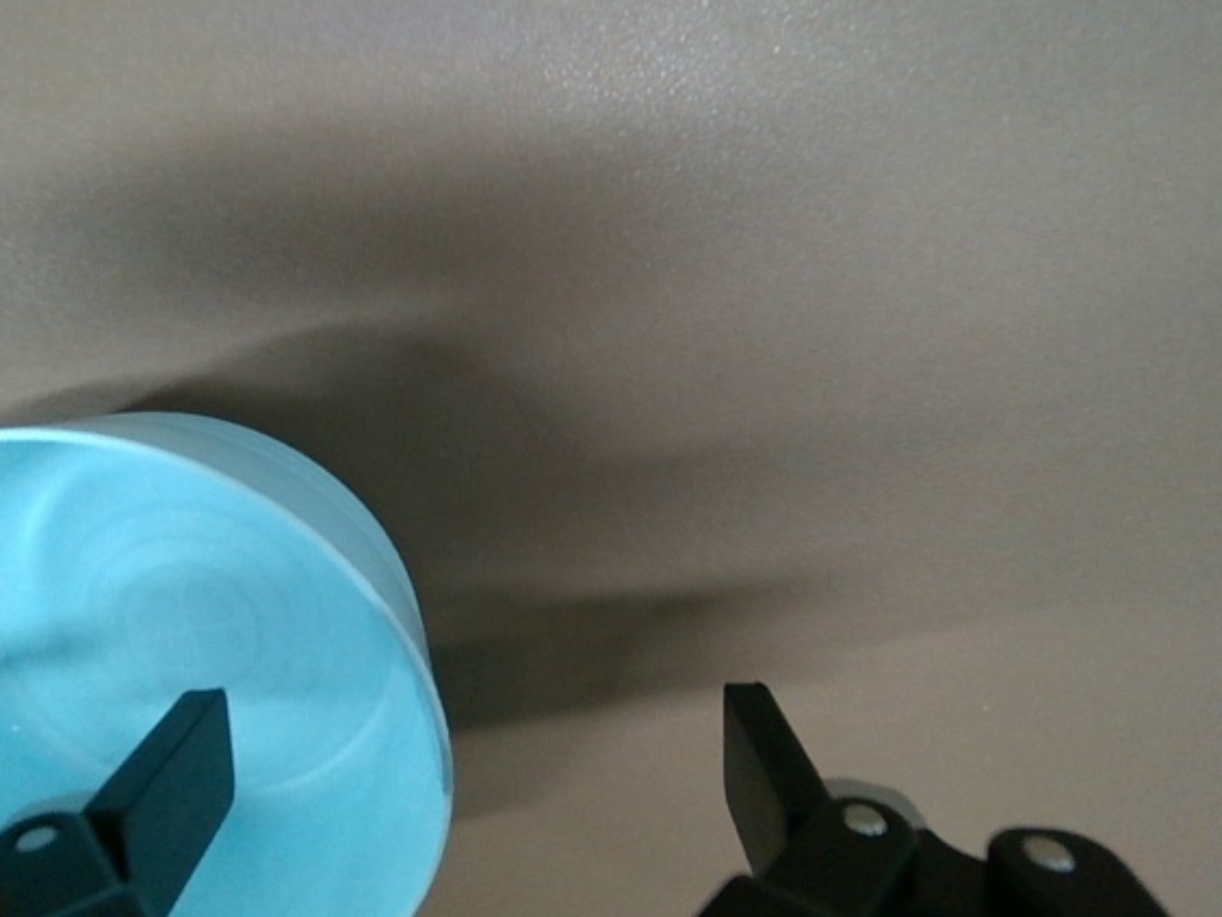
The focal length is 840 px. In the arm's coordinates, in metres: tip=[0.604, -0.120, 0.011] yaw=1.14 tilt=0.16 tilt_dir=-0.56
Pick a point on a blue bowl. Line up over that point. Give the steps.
Blue bowl: pixel (96, 636)
Where the gripper would land: (484, 655)
Gap right in the picture ≈ -0.082 m
Gap up in the picture ≈ 0.006 m
Picture right, in the arm's axes = (cos(yaw), sin(yaw)) = (cos(1.14), sin(1.14)) = (0.418, 0.909)
Picture up, in the arm's axes = (-sin(yaw), cos(yaw)) = (-0.909, 0.418)
Move = gap right × picture right + gap up × picture up = -0.082 × (0.418, 0.909) + 0.006 × (-0.909, 0.418) = (-0.040, -0.072) m
Goal = tip + move = (0.604, -0.120) + (-0.040, -0.072) = (0.564, -0.192) m
Length of the move = √((-0.040)² + (-0.072)²) = 0.082 m
Lined up before moving (within 0.02 m)? 0.082 ≥ 0.02, so no
